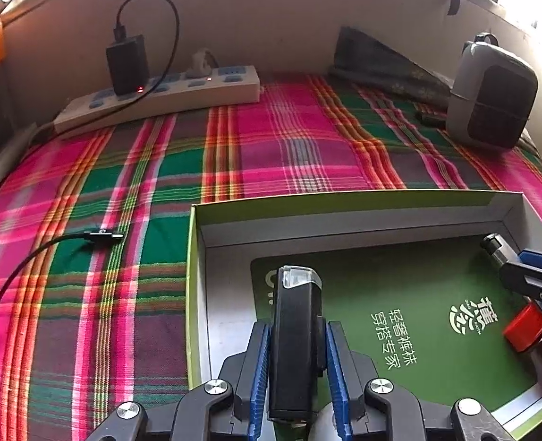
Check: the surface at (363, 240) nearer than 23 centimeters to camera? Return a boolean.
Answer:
true
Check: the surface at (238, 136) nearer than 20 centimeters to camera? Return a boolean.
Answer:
false
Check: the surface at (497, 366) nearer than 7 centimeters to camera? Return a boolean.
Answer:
false
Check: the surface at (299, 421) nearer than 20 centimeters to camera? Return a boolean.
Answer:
true
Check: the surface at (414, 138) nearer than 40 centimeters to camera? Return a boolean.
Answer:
true
